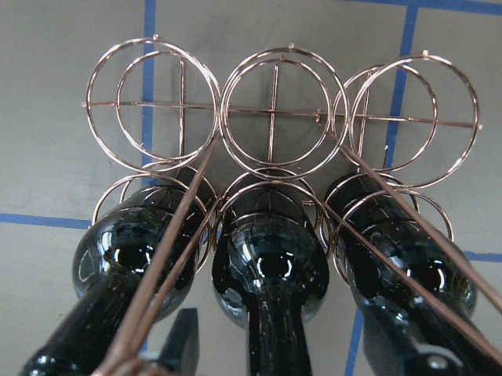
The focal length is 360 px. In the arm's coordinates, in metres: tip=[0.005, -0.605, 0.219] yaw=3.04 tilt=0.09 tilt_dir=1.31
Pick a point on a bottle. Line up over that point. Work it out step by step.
Bottle: at (271, 274)
Where the gripper would land: (280, 321)
Offset right in the image ≈ -0.004 m
Offset up in the image ≈ 0.009 m
Image right, in the arm's axes = (cos(yaw), sin(yaw)) = (cos(3.04), sin(3.04)) = (-0.995, 0.101)
Image up, in the arm's axes = (-sin(yaw), cos(yaw)) = (-0.101, -0.995)
Move = offset right × image right + offset up × image up = -0.004 × (-0.995, 0.101) + 0.009 × (-0.101, -0.995) = (0.003, -0.009) m
New position = tip + move = (0.005, -0.605) + (0.003, -0.009) = (0.008, -0.614) m
Length of the move = √(0.003² + (-0.009)²) = 0.009 m
Lined up before moving (within 0.02 m)? 0.009 < 0.02, so yes
